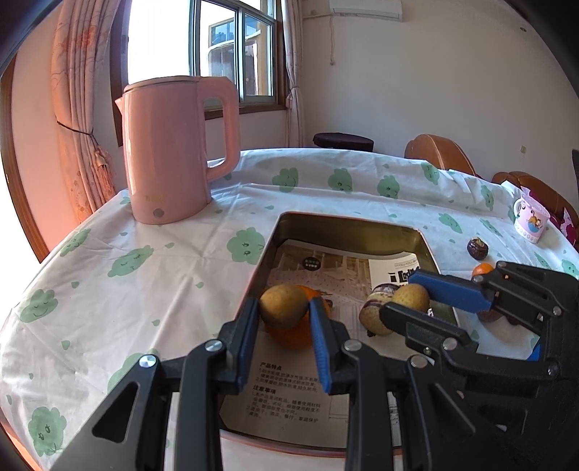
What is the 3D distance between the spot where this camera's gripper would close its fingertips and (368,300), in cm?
6.9

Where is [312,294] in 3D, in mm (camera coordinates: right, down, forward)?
(21, 32, 151)

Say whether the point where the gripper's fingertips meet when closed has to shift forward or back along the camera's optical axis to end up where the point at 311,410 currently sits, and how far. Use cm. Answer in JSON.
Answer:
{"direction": "back", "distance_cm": 1.8}

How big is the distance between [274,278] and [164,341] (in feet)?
0.380

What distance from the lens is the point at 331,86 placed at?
1.927m

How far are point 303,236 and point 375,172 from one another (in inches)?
9.24

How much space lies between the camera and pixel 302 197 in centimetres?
34.0

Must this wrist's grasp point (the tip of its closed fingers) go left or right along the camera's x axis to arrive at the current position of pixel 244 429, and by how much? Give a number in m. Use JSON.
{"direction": "left", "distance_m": 0.023}

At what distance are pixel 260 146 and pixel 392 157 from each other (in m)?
1.640

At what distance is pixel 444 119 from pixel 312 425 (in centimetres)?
275.0

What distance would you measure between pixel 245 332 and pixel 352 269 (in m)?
0.156

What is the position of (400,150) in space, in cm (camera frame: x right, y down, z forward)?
(131.9, -109.2, 205.6)

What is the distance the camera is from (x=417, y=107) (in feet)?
5.534

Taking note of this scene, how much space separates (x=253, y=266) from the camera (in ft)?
0.735

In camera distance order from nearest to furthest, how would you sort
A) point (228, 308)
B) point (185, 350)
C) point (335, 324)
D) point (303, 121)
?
point (335, 324)
point (185, 350)
point (228, 308)
point (303, 121)

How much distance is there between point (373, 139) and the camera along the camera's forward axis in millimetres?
2113

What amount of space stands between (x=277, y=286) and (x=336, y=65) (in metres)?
2.660

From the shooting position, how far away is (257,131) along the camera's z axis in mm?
1699

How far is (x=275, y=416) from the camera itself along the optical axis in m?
0.108

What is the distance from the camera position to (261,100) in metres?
1.716

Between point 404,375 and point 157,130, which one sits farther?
point 157,130

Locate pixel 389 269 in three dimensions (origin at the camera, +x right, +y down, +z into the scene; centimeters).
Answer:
(11.1, 2.2, 21.3)

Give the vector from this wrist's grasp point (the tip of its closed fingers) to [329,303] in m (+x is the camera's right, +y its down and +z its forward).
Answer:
(0.040, 0.013, 0.054)

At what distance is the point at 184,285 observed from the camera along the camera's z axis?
199 mm

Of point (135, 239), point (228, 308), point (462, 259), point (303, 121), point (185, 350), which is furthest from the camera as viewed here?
point (303, 121)

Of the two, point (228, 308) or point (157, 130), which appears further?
point (157, 130)

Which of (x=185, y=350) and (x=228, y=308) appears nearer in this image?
(x=185, y=350)
